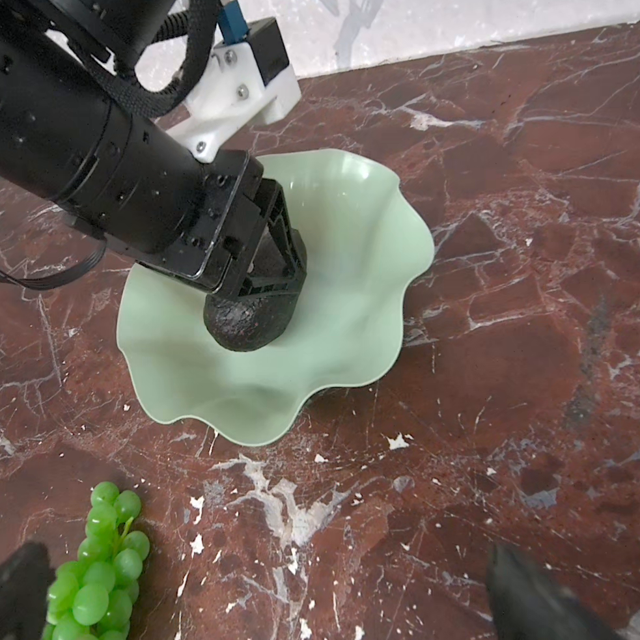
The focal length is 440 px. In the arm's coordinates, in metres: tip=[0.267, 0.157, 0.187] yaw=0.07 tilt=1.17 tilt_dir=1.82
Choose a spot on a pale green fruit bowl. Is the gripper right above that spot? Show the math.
Pale green fruit bowl: pixel (366, 235)
Spot straight below the gripper: (389, 630)
Error right in the image ~ 0.031 m (measured parallel to the ground, though from here the point appears left of the landing spot)
Error up in the image ~ 0.224 m
Image right, in the arm's axes = (cos(yaw), sin(yaw)) = (cos(0.07), sin(0.07)) = (0.998, 0.070)
Image up, in the arm's axes = (-sin(yaw), cos(yaw)) = (-0.070, 0.998)
Move = error right * image right + error up * image up = 0.031 * (0.998, 0.070) + 0.224 * (-0.070, 0.998) = (0.015, 0.226) m
New position = tip + move = (0.267, 0.157) + (0.015, 0.226) = (0.282, 0.383) m
Distance to move = sqrt(0.015**2 + 0.226**2) = 0.226 m
Lined up (within 0.02 m)? 0.226 >= 0.02, so no
